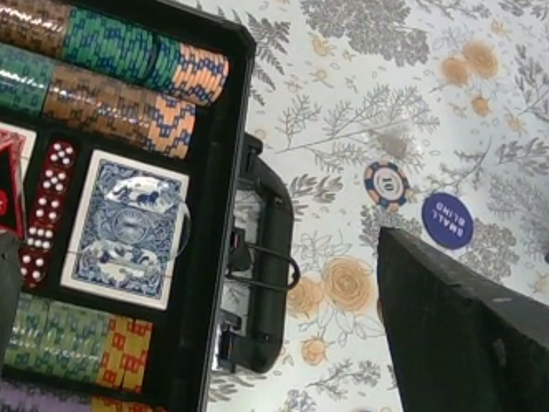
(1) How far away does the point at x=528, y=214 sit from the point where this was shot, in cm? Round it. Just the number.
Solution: 59
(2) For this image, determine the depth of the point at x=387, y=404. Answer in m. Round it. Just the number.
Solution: 0.46
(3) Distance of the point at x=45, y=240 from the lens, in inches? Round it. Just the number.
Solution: 15
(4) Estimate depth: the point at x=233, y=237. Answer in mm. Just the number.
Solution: 412
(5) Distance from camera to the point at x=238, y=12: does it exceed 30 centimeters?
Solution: Yes.
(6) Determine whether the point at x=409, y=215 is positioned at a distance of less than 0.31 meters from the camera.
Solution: No.
